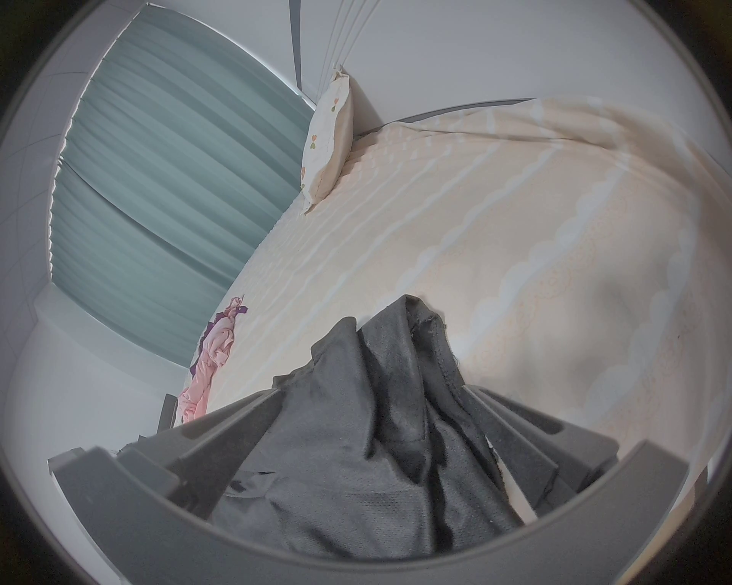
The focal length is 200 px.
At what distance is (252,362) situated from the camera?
333 millimetres

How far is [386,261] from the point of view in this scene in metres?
0.21

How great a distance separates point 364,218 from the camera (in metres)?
0.30

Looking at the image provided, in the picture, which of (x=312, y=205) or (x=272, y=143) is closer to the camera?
(x=312, y=205)

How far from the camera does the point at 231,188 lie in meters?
1.21

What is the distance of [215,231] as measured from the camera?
1.34m

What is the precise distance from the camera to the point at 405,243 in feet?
0.66

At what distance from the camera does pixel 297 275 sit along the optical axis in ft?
1.21

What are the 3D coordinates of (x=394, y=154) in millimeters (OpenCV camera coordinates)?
(62, -297, 369)

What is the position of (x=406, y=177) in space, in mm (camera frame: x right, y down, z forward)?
(65, -183, 283)

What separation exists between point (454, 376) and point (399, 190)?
10.39 inches

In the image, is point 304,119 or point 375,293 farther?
point 304,119

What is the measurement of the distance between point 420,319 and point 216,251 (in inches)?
74.40

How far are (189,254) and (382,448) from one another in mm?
2039

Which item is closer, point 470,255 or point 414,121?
point 470,255

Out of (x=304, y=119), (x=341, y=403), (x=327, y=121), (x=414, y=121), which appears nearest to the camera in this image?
(x=341, y=403)

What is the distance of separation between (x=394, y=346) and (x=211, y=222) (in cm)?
181.6

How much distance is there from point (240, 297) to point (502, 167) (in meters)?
0.89

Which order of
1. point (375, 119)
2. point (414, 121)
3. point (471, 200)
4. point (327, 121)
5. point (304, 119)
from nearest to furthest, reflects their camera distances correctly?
point (471, 200), point (414, 121), point (327, 121), point (375, 119), point (304, 119)

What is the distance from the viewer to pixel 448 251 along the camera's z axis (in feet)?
0.52

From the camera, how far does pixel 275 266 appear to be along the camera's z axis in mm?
535

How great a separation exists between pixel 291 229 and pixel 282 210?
997 millimetres

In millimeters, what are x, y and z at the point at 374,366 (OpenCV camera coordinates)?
(6, 49, 128)
